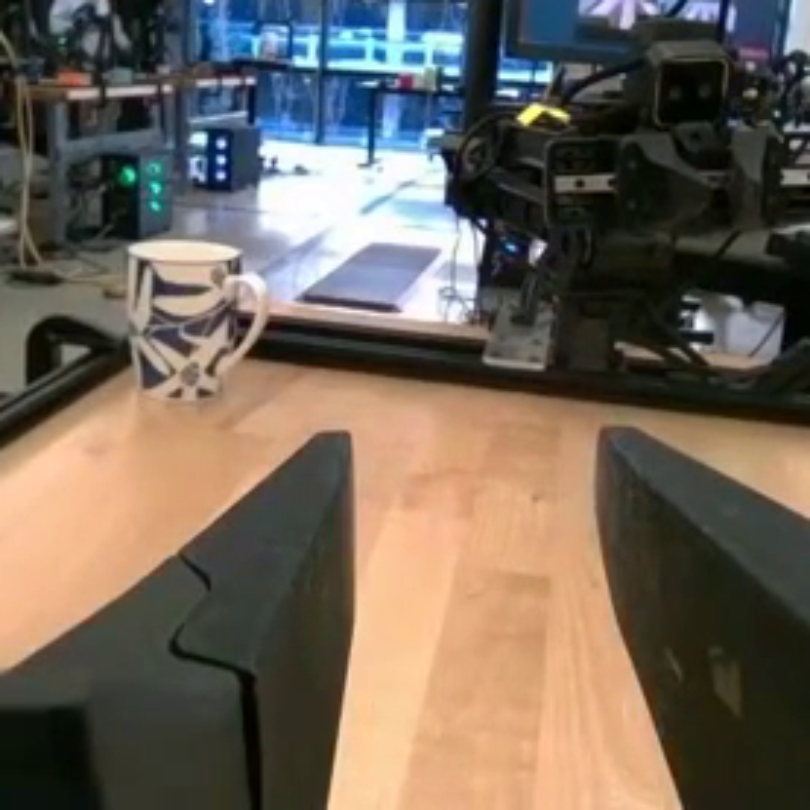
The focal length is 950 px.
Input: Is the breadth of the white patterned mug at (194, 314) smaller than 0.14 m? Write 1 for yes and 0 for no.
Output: 1
